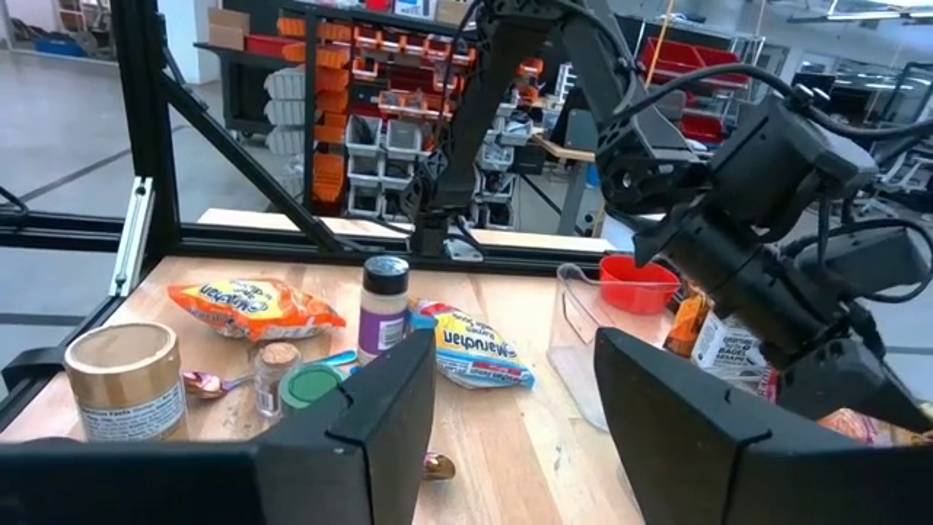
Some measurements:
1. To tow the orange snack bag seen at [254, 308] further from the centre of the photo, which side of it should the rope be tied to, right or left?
left
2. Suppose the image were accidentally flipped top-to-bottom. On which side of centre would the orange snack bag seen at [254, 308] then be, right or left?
left
